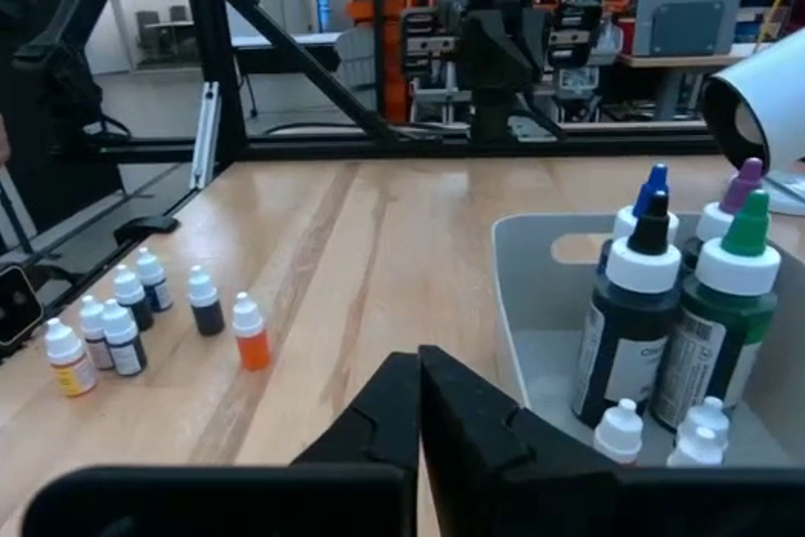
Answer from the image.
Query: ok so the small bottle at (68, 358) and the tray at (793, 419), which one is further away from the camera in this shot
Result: The small bottle
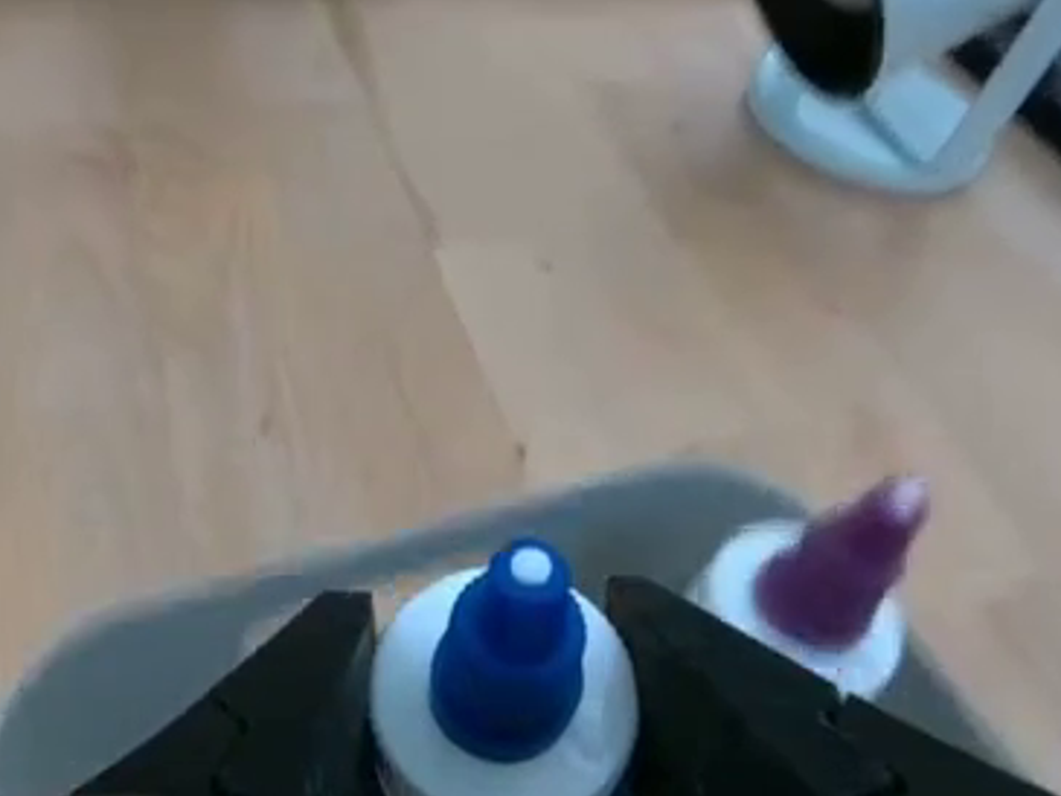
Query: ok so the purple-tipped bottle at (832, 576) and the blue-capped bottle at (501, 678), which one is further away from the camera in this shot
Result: The purple-tipped bottle
